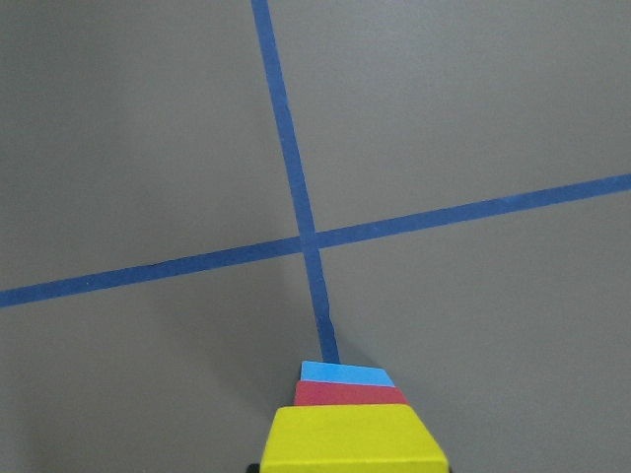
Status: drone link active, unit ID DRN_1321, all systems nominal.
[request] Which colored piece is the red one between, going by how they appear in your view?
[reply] The red piece appears between the blue piece and the yellow piece.
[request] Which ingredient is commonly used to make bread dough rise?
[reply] Yeast
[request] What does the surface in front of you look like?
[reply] It is a plain grey surface marked with crossing blue lines.
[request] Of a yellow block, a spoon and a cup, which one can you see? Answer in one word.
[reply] Block
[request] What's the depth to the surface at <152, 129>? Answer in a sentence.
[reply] The z-distance from the camera to the surface at <152, 129> is 28.1 centimetres.
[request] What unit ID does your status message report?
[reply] DRN_1321
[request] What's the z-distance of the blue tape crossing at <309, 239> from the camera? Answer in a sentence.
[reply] As far as I can tell, the blue tape crossing at <309, 239> is 27.9 centimetres from the camera.
